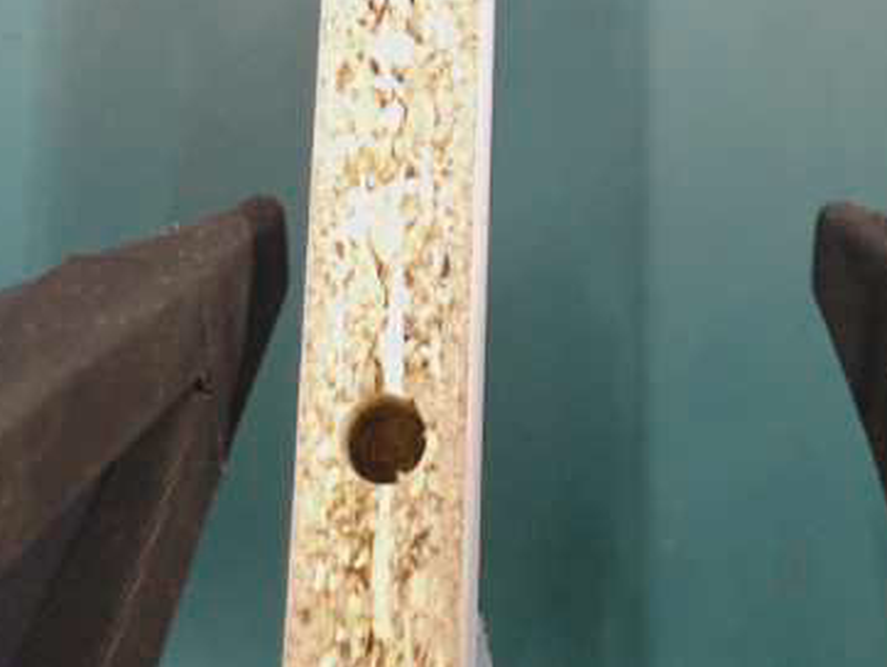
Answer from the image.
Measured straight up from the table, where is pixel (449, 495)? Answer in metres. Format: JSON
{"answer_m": 0.051}
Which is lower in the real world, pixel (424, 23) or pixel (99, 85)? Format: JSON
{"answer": "pixel (99, 85)"}
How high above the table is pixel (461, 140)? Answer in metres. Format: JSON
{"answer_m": 0.051}
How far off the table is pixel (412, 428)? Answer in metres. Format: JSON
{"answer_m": 0.045}
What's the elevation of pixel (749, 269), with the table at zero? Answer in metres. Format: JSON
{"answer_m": 0.000}
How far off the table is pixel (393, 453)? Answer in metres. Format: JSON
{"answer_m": 0.043}
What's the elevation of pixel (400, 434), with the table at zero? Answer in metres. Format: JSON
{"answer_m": 0.044}
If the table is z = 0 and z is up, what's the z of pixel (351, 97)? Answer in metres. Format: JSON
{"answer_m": 0.051}
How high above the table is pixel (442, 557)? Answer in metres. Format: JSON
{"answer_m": 0.052}
